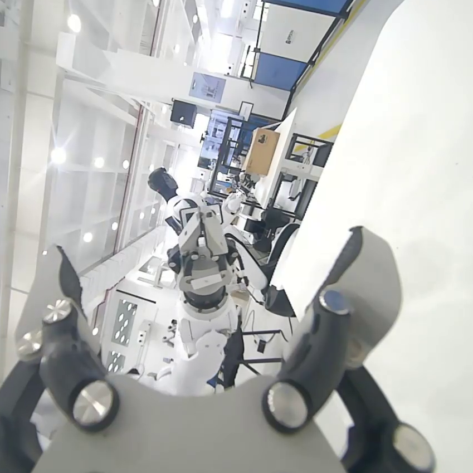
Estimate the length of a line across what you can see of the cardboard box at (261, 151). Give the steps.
Physical span ≈ 32.8 cm
Edge pixels: (254, 174), (268, 129)
Apparent span = sqrt((268 - 254)^2 + (174 - 129)^2) = 47 px
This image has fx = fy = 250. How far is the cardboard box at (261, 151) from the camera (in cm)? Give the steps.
Depth = focal length * physical span / apparent span = 250 * 32.8 / 47 = 174.5 cm
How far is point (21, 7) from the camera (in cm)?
264.5
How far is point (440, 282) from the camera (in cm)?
21.1
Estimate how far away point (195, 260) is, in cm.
29.1
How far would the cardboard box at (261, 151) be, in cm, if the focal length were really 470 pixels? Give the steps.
Depth = focal length * physical span / apparent span = 470 * 32.8 / 47 = 328.0 cm
